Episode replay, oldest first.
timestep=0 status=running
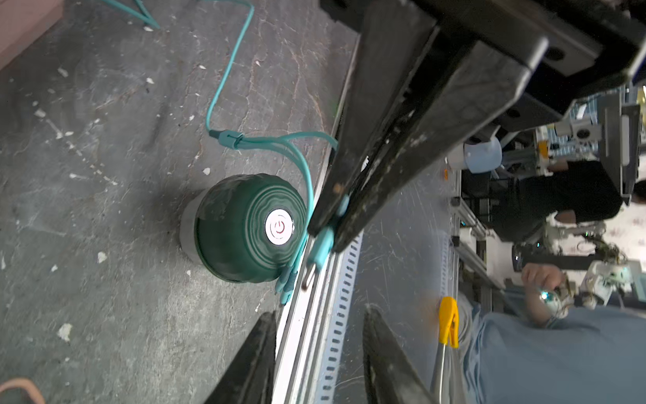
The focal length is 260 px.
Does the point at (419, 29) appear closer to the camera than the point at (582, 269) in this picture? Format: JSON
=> {"value": true}
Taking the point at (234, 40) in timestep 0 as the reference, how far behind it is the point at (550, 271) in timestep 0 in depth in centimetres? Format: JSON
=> {"value_cm": 48.9}
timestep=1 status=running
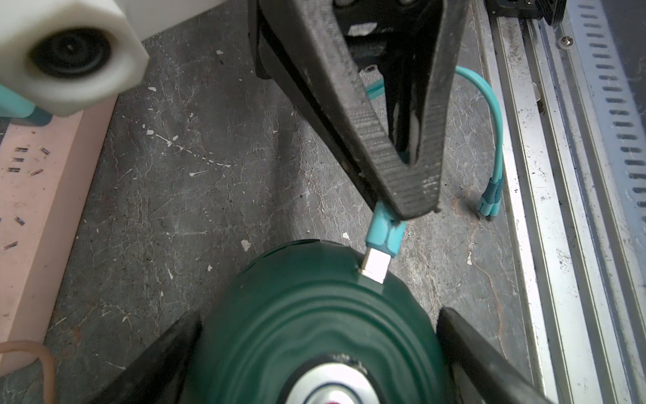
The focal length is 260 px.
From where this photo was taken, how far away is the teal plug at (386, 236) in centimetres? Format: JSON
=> {"value_cm": 7.8}
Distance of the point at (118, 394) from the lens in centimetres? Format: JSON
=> {"value_cm": 6.7}
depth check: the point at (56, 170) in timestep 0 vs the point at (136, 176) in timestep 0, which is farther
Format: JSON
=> {"value": "point at (136, 176) in timestep 0"}
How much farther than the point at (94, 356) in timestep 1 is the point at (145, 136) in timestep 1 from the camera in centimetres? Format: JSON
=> {"value_cm": 2.9}
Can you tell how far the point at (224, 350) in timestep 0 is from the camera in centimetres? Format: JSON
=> {"value_cm": 28.3}
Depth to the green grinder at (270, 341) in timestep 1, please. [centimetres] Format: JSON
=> {"value_cm": 6.9}
